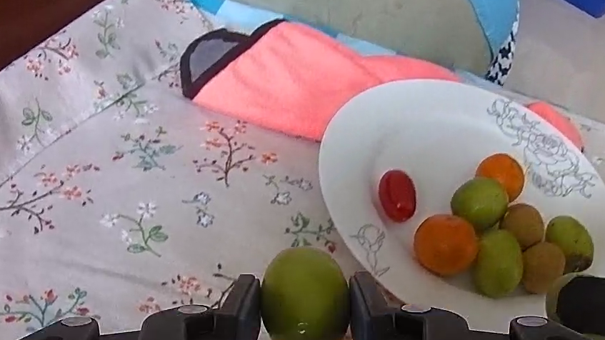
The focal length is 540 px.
In the comparison between the white plate and the small red tomato, the closer to the camera is the small red tomato.
Looking at the small orange at <445, 243> and the green fruit at <302, 288>, the camera sits closer to the green fruit.
The distance of the white plate at <433, 130> from the small orange at <445, 243> is about 11.5cm.
In reality, the small orange at <445, 243> is 3.3cm wide.
